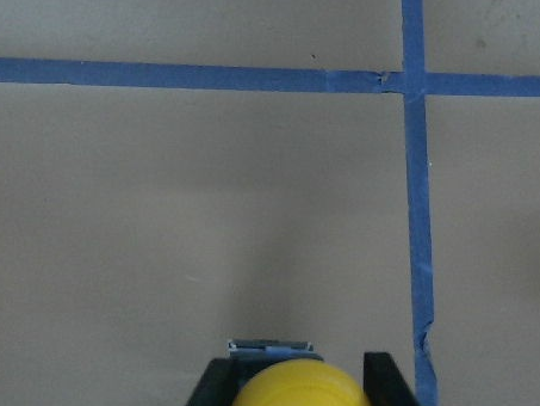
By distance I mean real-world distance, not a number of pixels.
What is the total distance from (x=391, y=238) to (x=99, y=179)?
125 millimetres

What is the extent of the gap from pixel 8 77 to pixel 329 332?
167 millimetres

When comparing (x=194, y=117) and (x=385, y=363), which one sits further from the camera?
(x=194, y=117)

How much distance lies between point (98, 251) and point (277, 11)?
126 millimetres

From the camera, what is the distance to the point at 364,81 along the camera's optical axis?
0.799ft

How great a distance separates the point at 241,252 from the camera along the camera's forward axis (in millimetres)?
230

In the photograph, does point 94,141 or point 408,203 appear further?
point 408,203

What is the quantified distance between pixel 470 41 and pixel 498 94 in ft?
0.09

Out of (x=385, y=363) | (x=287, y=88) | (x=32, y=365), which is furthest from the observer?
(x=287, y=88)

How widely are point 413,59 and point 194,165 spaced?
10.8 cm

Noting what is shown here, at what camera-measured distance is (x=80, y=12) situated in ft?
0.74

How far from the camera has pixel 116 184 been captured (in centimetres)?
22.3

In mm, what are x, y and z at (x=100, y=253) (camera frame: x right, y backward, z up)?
(-68, -221, -20)

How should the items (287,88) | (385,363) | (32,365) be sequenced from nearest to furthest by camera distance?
(385,363), (32,365), (287,88)

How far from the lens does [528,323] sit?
250mm

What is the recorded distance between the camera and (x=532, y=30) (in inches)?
10.18

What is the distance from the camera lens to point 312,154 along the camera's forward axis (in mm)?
238

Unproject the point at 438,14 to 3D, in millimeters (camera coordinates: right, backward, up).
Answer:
(76, -251, 85)

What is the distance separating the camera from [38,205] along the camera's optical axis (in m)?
0.22

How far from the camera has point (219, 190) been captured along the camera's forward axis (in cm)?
23.0

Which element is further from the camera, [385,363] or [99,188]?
[99,188]

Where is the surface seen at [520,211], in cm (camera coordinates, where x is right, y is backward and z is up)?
(11.2, -25.2, -0.4)

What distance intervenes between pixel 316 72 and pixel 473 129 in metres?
0.08
